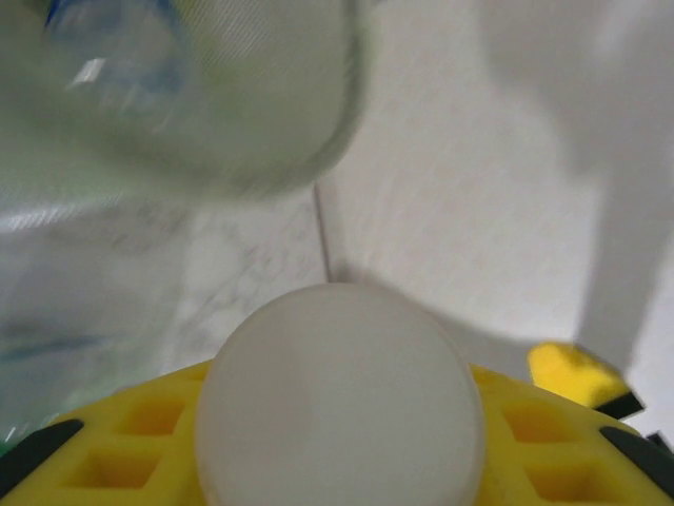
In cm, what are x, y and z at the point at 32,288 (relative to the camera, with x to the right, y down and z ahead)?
(-23.3, 2.8, 31.4)

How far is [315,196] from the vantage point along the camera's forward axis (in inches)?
30.68

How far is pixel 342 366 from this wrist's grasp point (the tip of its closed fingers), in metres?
0.044

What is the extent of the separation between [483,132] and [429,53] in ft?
0.572

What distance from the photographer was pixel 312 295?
0.201 feet

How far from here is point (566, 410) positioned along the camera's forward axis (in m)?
0.066

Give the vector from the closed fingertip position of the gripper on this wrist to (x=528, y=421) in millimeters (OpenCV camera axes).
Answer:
(31, -1, -27)

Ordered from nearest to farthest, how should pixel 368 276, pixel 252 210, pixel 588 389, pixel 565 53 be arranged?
pixel 588 389 → pixel 252 210 → pixel 565 53 → pixel 368 276

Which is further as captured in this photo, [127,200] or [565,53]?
[565,53]

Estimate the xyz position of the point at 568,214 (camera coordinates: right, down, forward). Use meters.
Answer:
(0.366, -0.058, 0.644)

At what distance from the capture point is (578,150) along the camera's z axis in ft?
2.081

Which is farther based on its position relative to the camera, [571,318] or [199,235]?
[571,318]

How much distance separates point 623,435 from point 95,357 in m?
0.387

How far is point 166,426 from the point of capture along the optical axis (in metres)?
0.070

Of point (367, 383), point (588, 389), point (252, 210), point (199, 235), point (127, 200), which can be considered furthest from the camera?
point (252, 210)

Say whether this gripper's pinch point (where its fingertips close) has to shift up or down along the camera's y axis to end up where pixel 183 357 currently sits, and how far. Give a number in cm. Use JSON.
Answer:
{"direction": "down", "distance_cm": 8.4}

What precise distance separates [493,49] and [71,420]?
775 mm

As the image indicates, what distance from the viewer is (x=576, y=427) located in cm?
6.3

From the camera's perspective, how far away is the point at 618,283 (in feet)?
2.033

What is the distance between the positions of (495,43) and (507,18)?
41 millimetres

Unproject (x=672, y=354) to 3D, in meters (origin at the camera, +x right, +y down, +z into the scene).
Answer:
(0.491, 0.151, 0.595)

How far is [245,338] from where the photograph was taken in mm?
57

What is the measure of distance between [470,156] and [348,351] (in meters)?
0.711

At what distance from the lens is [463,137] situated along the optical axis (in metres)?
0.708

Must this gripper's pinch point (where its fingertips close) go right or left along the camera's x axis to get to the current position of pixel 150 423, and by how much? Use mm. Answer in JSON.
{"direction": "left", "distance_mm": 32}

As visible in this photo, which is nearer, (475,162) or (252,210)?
(252,210)

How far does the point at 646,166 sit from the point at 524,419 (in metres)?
0.694
